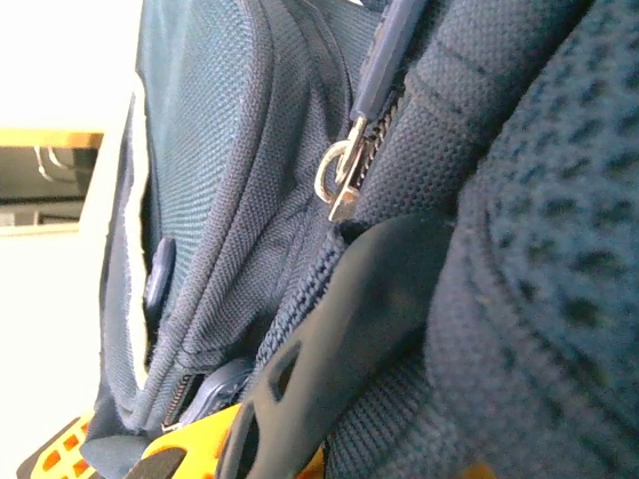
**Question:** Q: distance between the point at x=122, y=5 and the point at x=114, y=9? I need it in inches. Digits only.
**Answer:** 0.4

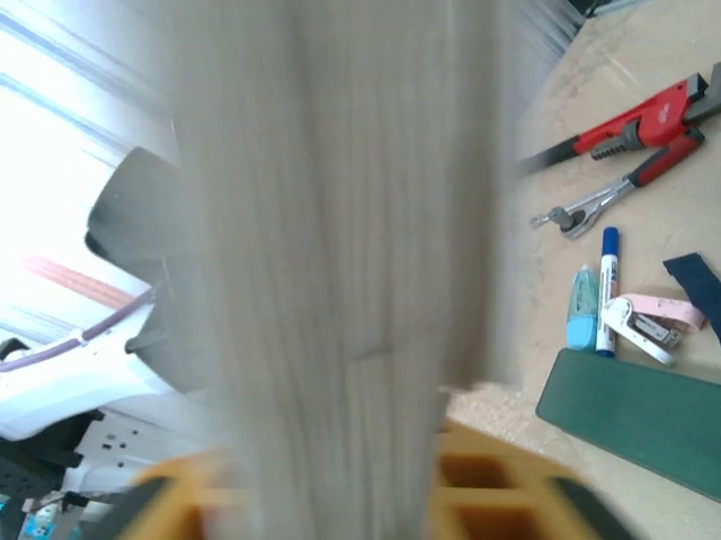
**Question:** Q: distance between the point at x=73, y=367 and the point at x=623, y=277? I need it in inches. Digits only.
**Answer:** 18.6

